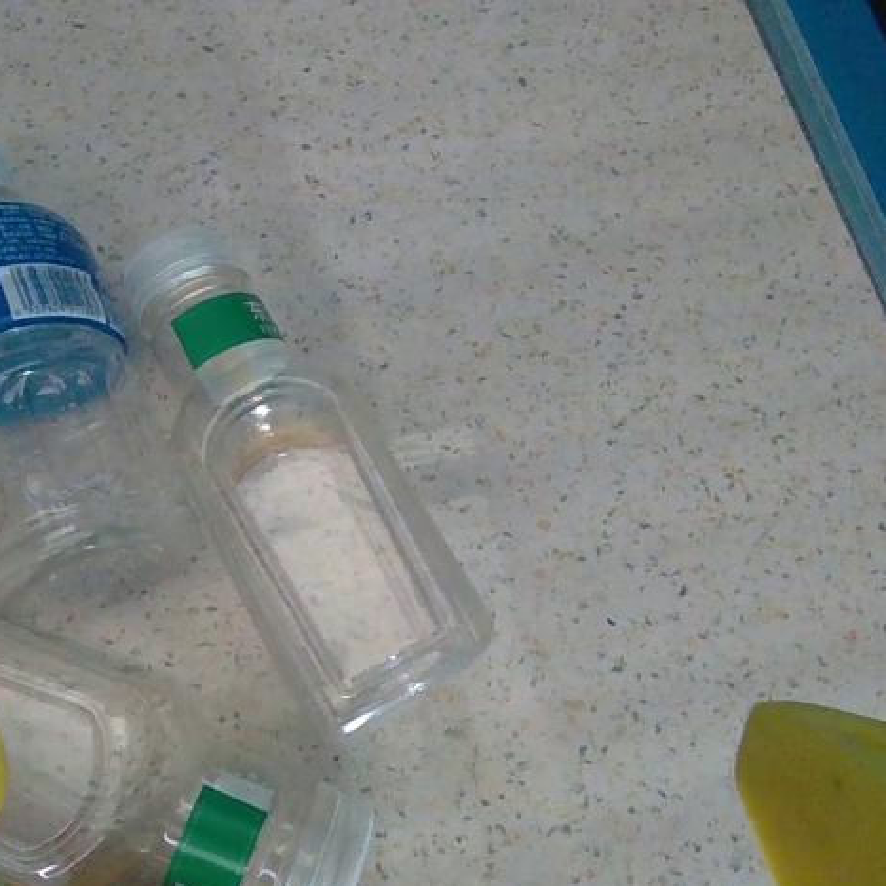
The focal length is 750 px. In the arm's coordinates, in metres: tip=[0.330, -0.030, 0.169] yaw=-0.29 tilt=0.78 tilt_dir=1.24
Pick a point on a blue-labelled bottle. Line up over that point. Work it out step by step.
Blue-labelled bottle: at (63, 485)
Spot straight below the gripper: (351, 725)
Gap right in the picture ≈ -0.078 m
Gap up in the picture ≈ 0.063 m
Picture right, in the arm's axes = (cos(yaw), sin(yaw)) = (cos(-0.29), sin(-0.29)) = (0.958, -0.286)
Picture up, in the arm's axes = (-sin(yaw), cos(yaw)) = (0.286, 0.958)
Move = gap right × picture right + gap up × picture up = -0.078 × (0.958, -0.286) + 0.063 × (0.286, 0.958) = (-0.057, 0.083) m
New position = tip + move = (0.330, -0.030) + (-0.057, 0.083) = (0.273, 0.053) m
Distance to move = √((-0.057)² + 0.083²) = 0.101 m
Lined up before the move (within 0.02 m)? 0.101 ≥ 0.02, so no
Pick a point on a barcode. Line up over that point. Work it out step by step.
Barcode: at (42, 289)
Spot straight below the gripper: (351, 725)
Gap right in the picture ≈ -0.091 m
Gap up in the picture ≈ 0.123 m
Picture right, in the arm's axes = (cos(yaw), sin(yaw)) = (cos(-0.29), sin(-0.29)) = (0.958, -0.286)
Picture up, in the arm's axes = (-sin(yaw), cos(yaw)) = (0.286, 0.958)
Move = gap right × picture right + gap up × picture up = -0.091 × (0.958, -0.286) + 0.123 × (0.286, 0.958) = (-0.052, 0.144) m
New position = tip + move = (0.330, -0.030) + (-0.052, 0.144) = (0.278, 0.114) m
Distance to move = √((-0.052)² + 0.144²) = 0.153 m
Lined up before the move (within 0.02 m)? 0.153 ≥ 0.02, so no
